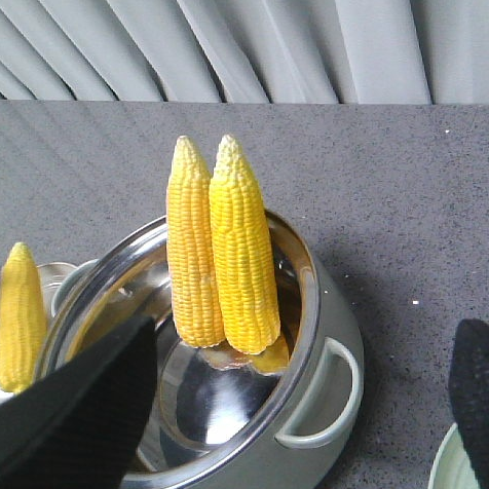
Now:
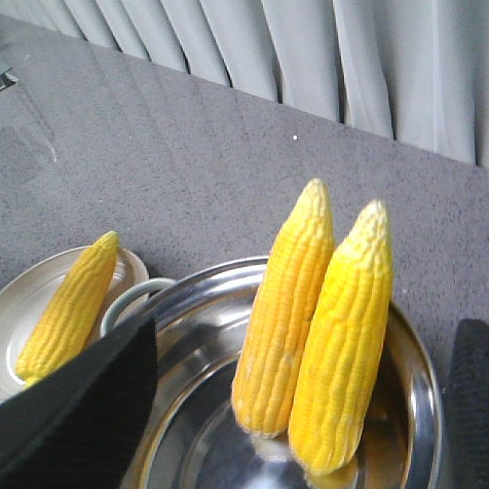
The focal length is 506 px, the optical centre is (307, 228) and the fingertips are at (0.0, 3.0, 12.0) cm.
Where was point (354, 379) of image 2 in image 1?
[254, 272]
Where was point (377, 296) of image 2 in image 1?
[249, 204]
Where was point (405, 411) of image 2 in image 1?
[299, 287]
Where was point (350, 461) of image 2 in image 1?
[279, 338]
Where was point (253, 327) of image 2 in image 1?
[171, 265]
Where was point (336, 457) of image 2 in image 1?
[263, 335]
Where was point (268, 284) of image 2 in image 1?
[171, 227]
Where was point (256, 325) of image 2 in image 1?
[173, 263]
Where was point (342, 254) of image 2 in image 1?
[214, 182]
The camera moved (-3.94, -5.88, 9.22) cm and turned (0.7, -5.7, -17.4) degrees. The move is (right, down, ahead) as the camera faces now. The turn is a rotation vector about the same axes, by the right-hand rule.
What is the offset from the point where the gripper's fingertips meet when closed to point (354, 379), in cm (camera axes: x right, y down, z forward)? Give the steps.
Same point in image 1: (254, 272)
Lens distortion: small
With the camera's turn undone = (254, 272) rotated by (-0.7, 5.7, 17.4) degrees = (292, 268)
Parallax in y = 268 - 379 = -111 px
Pixels from centre = 268 - 228 = 40 px
Depth = (focal length * move down - pixels from centre * move ahead) / parallax = (506 * (-5.88) - 40 * 9.22) / (-111) = (-2975.28 - 368.8) / (-111) = -3344.08 / (-111) = 30.1 cm
Right of the camera = (x - centre x) * depth / focal length = (354 - 307) * 30.1 / 506 = 2.8 cm
Down from the camera = (y - centre y) * depth / focal length = (379 - 228) * 30.1 / 506 = 9.0 cm
Offset = (right, down, depth) - fingertips = (2.8, 9.0, 30.1) - (0.0, 3.0, 12.0) = (2.8, 6.0, 18.1) cm
Between the fingers? no
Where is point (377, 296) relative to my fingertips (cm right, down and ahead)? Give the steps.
Same point in image 1: (249, 204)
Lens distortion: small
With the camera's turn undone = (249, 204) rotated by (-0.7, 5.7, 17.4) degrees = (308, 202)
Parallax in y = 202 - 296 = -94 px
Pixels from centre = 202 - 228 = -26 px
Depth = (focal length * move down - pixels from centre * move ahead) / parallax = (506 * (-5.88) - (-26) * 9.22) / (-94) = (-2975.28 - (-239.72)) / (-94) = -2735.56 / (-94) = 29.1 cm
Right of the camera = (x - centre x) * depth / focal length = (377 - 307) * 29.1 / 506 = 4.0 cm
Down from the camera = (y - centre y) * depth / focal length = (296 - 228) * 29.1 / 506 = 3.9 cm
Offset = (right, down, depth) - fingertips = (4.0, 3.9, 29.1) - (0.0, 3.0, 12.0) = (4.0, 0.9, 17.1) cm
Between the fingers? no
